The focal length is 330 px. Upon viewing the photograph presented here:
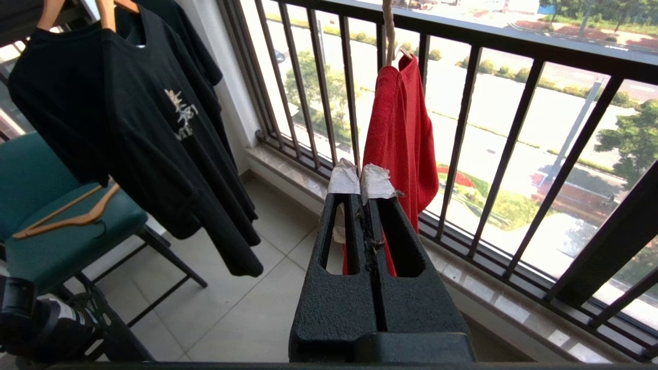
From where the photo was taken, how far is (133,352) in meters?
0.56

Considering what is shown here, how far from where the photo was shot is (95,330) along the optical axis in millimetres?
590

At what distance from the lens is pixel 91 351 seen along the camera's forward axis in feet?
1.95

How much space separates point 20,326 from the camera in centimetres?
48.5

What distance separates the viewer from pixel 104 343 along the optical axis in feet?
1.93

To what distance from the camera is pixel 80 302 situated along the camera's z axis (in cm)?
62.6

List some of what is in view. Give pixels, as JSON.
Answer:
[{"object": "cloth", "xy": [401, 133]}, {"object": "teal chair", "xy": [61, 231]}]

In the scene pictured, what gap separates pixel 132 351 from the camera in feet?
1.85
